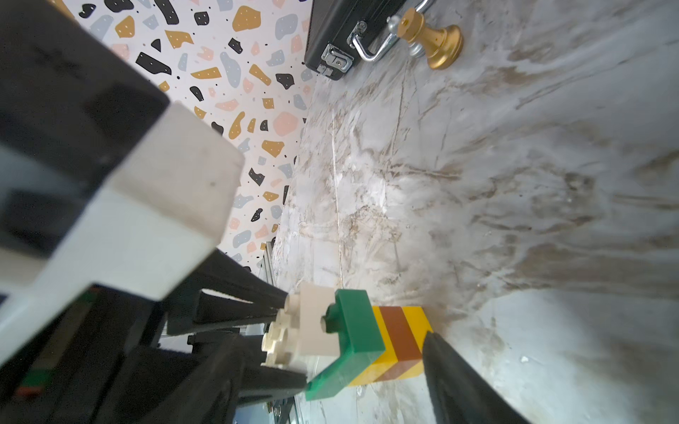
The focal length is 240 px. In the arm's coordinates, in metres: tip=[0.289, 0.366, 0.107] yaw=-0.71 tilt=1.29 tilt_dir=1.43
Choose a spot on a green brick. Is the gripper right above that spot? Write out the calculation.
Green brick: pixel (353, 340)
Where the gripper would land: (479, 346)
Gap right in the picture ≈ -0.013 m
Gap up in the picture ≈ 0.002 m
Picture right, in the arm's axes = (cos(yaw), sin(yaw)) = (cos(-0.71), sin(-0.71)) = (0.758, -0.652)
Picture up, in the arm's axes = (-sin(yaw), cos(yaw)) = (0.652, 0.758)
Move = gap right · picture right + gap up · picture up = -0.013 · (0.758, -0.652) + 0.002 · (0.652, 0.758) = (-0.009, 0.010) m
New position = tip + move = (0.289, 0.366) + (-0.009, 0.010) = (0.280, 0.376) m
Distance to move = √((-0.009)² + 0.010²) = 0.013 m
Lined up (within 0.02 m)? 0.013 < 0.02, so yes
